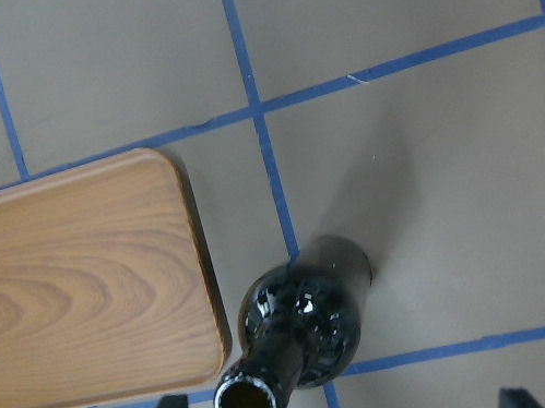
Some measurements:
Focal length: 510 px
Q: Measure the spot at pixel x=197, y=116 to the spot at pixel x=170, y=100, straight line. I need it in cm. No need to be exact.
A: 3
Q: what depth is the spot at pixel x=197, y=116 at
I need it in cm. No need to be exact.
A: 46
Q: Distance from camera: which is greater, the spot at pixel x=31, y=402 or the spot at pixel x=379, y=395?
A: spot at pixel x=31, y=402
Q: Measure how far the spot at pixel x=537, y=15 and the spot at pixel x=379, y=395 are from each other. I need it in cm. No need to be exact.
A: 34
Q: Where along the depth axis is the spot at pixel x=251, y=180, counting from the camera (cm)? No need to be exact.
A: 45
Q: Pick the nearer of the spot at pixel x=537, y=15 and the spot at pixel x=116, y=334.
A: spot at pixel x=537, y=15
